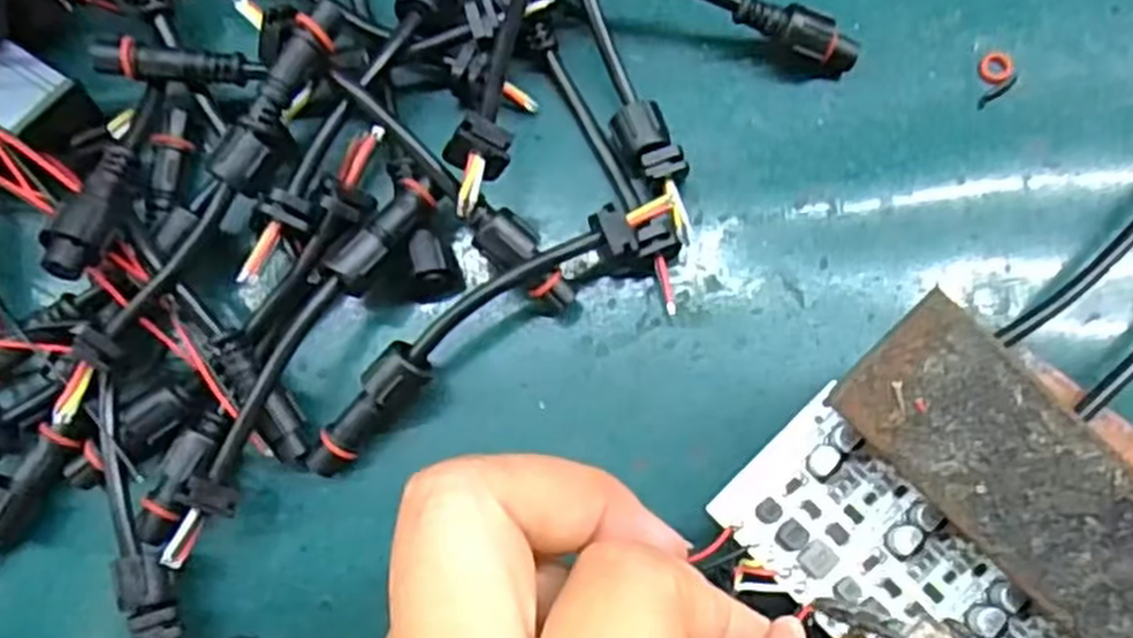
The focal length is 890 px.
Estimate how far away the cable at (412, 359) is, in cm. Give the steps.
Endpoints: (309, 460), (686, 215)
Real span ≈ 10.7 cm
Apparent span = √((686 − 309)² + (460 − 215)²) = 450 px
Distance = focal length × real span ÷ apparent span = 890 × 10.7 ÷ 450 = 21.2 cm
